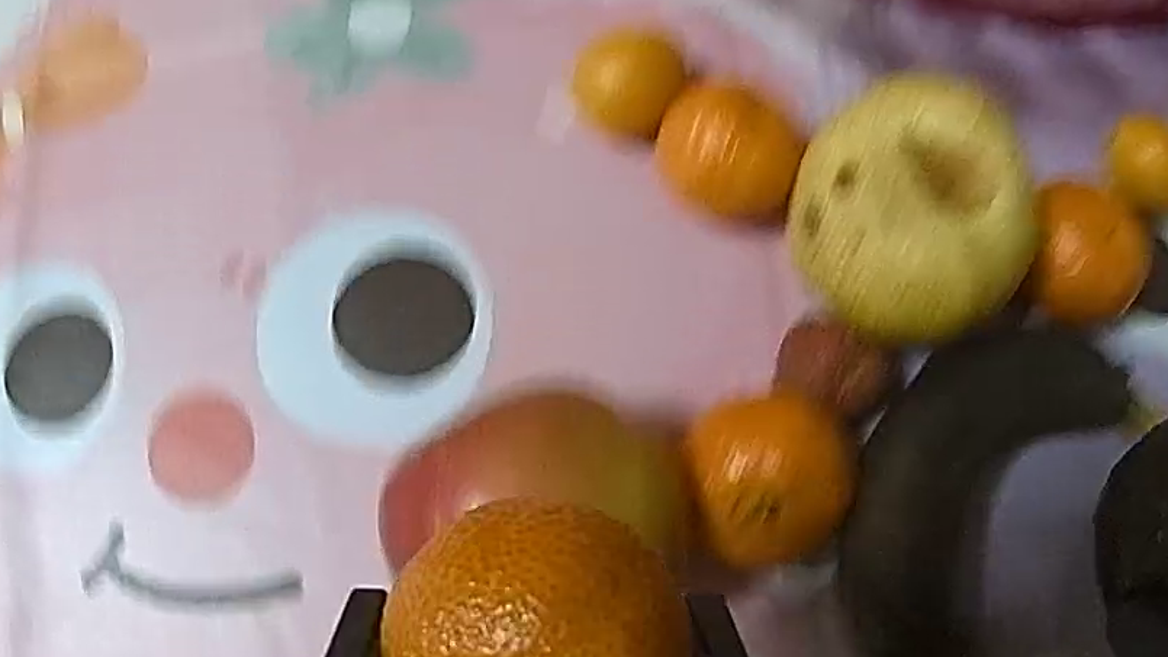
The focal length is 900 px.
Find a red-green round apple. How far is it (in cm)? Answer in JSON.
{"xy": [528, 463], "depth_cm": 17.7}
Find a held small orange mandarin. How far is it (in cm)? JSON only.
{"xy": [539, 654], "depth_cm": 9.1}
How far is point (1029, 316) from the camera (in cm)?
23.1
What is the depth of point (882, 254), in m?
0.197
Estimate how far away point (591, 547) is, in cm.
10.0
